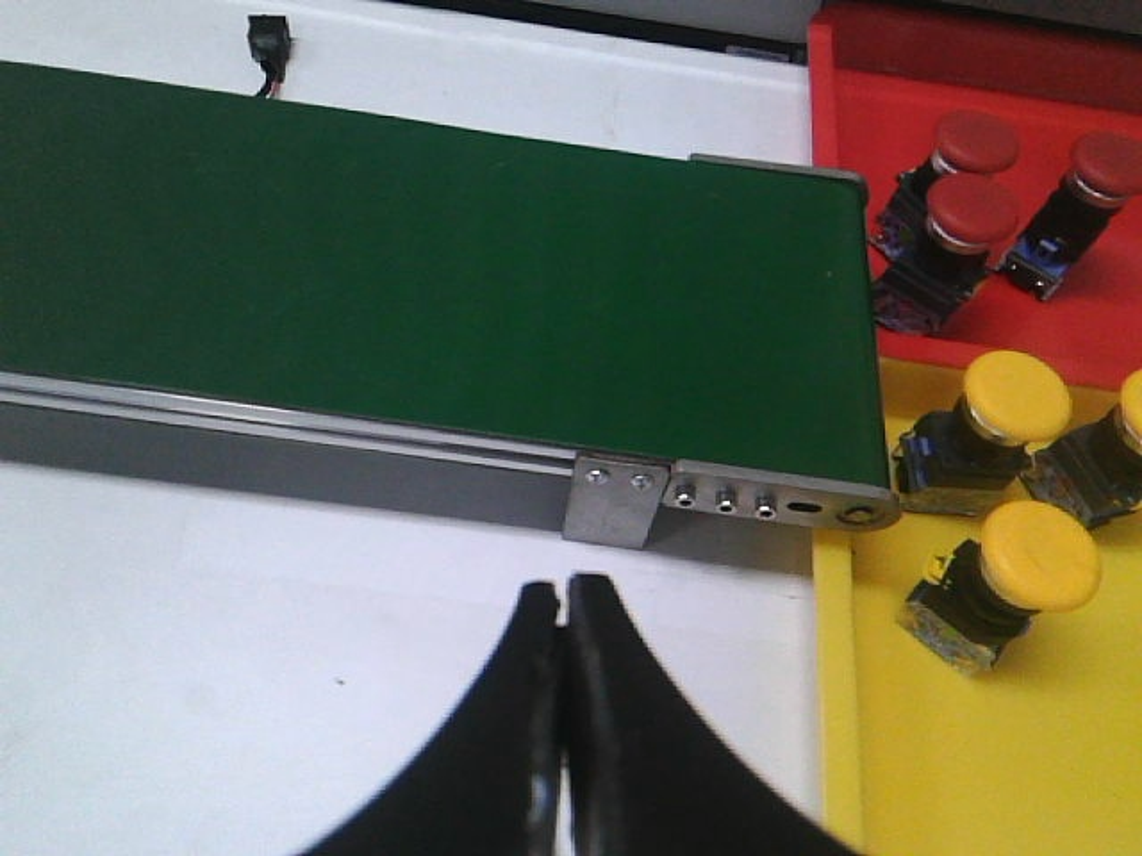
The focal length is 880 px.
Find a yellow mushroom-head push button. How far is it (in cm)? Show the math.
Pixel: (960, 455)
Edges: (911, 509), (1047, 366)
Size in the image = √((1047 - 911)² + (509 - 366)²) = 197 px
True size ≈ 8.0 cm
Distance = focal length · true size / size in the image = 880 · 8.0 / 197 = 35.7 cm
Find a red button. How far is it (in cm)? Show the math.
Pixel: (976, 141)
Edges: (935, 142), (1017, 142)
Size in the image = 1017 - 935 = 82 px
True size ≈ 3.6 cm
Distance = focal length · true size / size in the image = 880 · 3.6 / 82 = 38.6 cm
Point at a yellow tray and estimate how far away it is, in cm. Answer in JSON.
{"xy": [1017, 758], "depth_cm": 32.2}
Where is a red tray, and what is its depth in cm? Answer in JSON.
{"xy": [889, 66], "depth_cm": 52.6}
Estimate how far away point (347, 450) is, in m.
0.308
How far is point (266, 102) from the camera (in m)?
0.372
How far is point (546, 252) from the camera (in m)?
0.344
